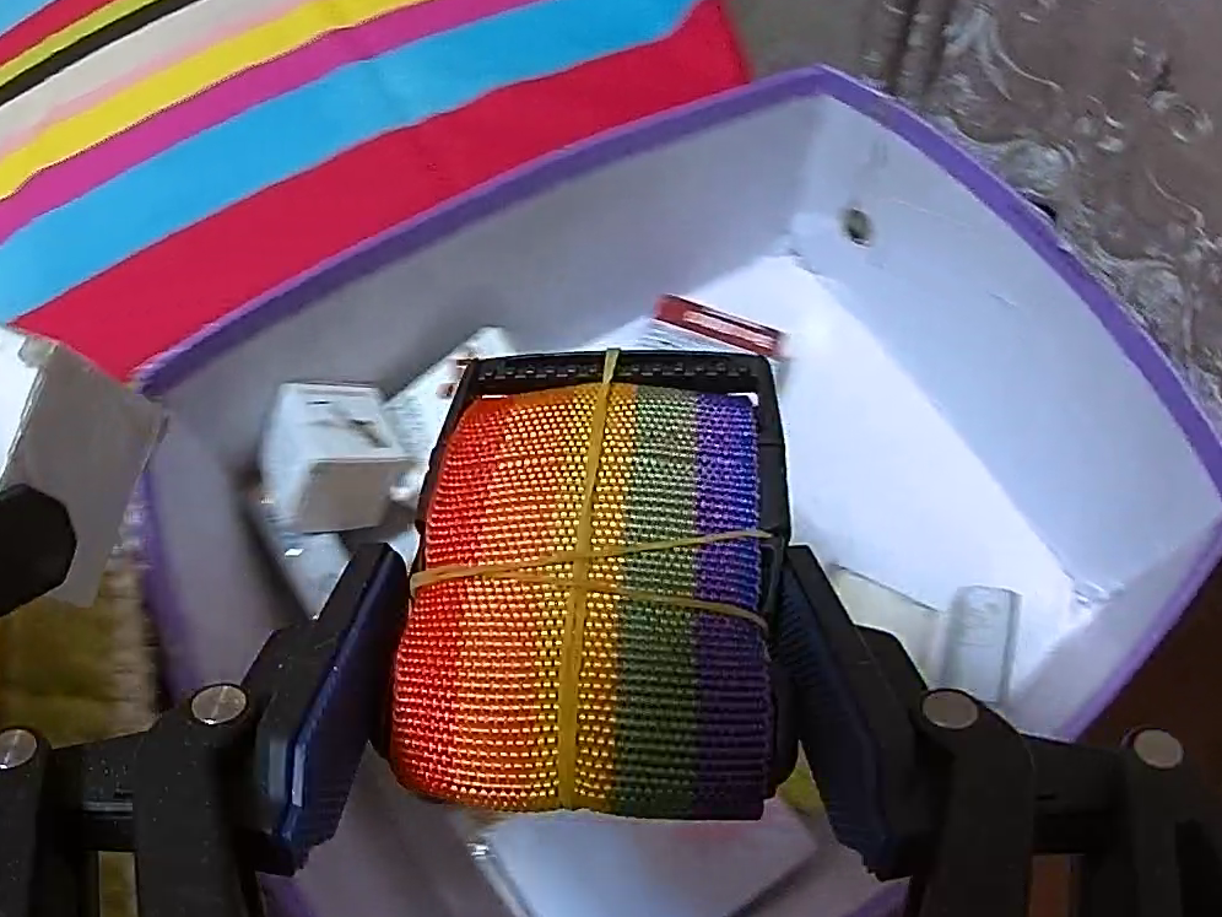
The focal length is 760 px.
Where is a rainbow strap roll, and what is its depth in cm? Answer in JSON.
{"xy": [583, 654], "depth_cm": 10.0}
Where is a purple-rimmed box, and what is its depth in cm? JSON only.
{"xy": [985, 421], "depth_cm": 29.2}
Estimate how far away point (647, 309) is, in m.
0.352
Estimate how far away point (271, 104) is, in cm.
31.2
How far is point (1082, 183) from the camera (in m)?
0.786
